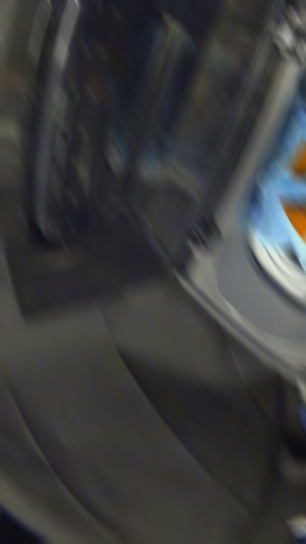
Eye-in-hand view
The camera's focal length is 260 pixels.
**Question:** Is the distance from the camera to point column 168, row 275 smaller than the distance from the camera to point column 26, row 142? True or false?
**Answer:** false

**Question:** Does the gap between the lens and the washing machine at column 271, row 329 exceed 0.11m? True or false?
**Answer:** true

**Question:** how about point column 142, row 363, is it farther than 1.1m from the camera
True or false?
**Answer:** false

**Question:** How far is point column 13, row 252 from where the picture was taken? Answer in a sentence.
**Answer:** The range from the camera to point column 13, row 252 is 0.143m.

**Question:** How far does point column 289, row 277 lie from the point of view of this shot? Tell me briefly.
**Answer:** Point column 289, row 277 lies at roughly 0.290m from the camera.

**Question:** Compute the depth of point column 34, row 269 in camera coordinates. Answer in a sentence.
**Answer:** The z-distance from the camera to point column 34, row 269 is 0.166m.

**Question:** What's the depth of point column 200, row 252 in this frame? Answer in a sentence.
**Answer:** Point column 200, row 252 has a depth from the camera of 0.287m.

